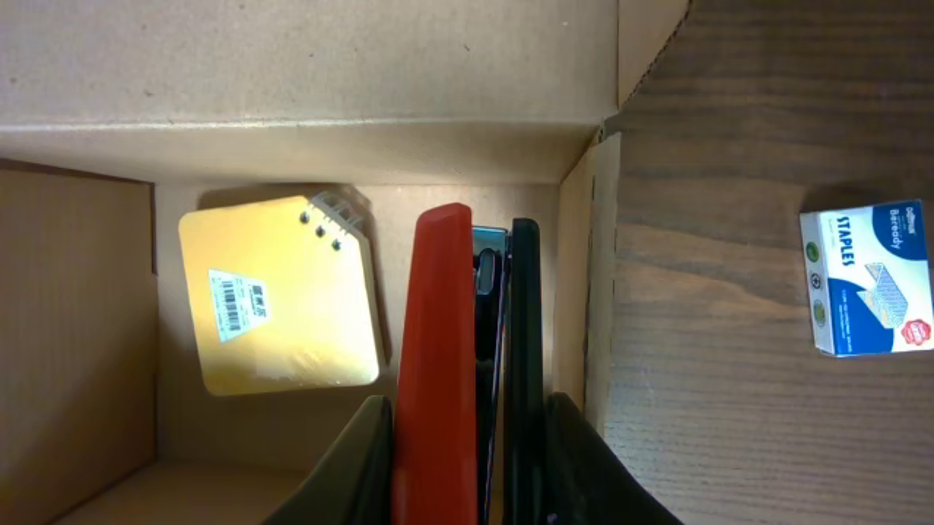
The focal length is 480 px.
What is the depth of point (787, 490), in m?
0.184
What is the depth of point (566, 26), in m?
0.091
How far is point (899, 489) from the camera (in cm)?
17.8
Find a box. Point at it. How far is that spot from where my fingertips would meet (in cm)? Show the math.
Where the fingertips would meet: at (461, 434), depth: about 9.5 cm
Box: at (864, 241), depth: about 16.1 cm
Ahead = object depth - fingertip depth = 16.1 - 9.5 = 6.6 cm
Right of the fingertips: about 13.9 cm
Down from the fingertips: about -4.1 cm
Total distance = sqrt(ahead^2 + right^2 + down^2) = sqrt(6.6^2 + 13.9^2 + (-4.1)^2) = 15.9 cm
